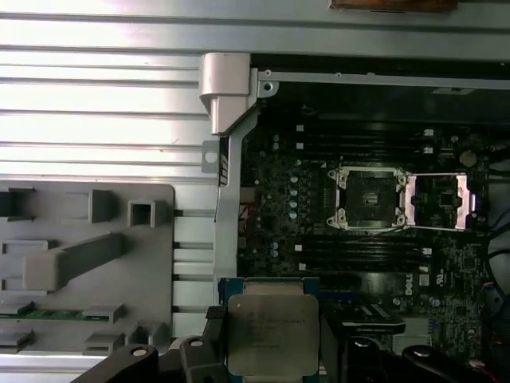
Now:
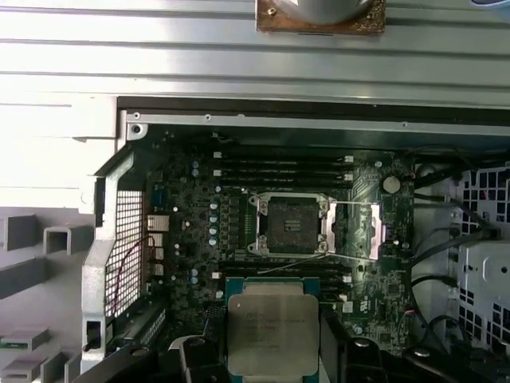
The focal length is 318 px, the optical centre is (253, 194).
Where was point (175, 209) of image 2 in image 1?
[257, 182]
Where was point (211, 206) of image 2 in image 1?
[292, 179]
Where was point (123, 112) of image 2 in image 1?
[255, 69]
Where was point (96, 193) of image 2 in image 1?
[219, 152]
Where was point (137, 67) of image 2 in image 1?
[211, 44]
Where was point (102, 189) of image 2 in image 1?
[225, 148]
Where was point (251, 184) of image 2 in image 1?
[329, 158]
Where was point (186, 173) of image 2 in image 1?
[265, 147]
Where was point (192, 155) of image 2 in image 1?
[271, 130]
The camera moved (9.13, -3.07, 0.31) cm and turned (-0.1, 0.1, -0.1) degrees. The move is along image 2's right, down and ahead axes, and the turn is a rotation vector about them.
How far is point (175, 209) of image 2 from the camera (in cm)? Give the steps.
Match in image 1: (257, 182)
Lens distortion: small
Without the rotation = (257, 182) rotated by (0.1, -0.1, 0.1) degrees = (256, 181)
Disparity in x = 256 − 175 = 81 px
Pixels from centre = 256 − 253 = 3 px
Depth = (focal length × move right − pixels from centre × move ahead) / disparity = (318 × 9.13 − 3 × 0.31) / 81 = (2903.34 − 0.93) / 81 = 2902.41 / 81 = 35.8 cm
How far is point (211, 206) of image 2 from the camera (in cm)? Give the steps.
Match in image 1: (292, 179)
Lens distortion: small
Without the rotation = (292, 179) rotated by (0.1, -0.1, 0.1) degrees = (291, 179)
Disparity in x = 291 − 211 = 80 px
Pixels from centre = 291 − 253 = 38 px
Depth = (focal length × move right − pixels from centre × move ahead) / disparity = (318 × 9.13 − 38 × 0.31) / 80 = (2903.34 − 11.78) / 80 = 2891.56 / 80 = 36.1 cm
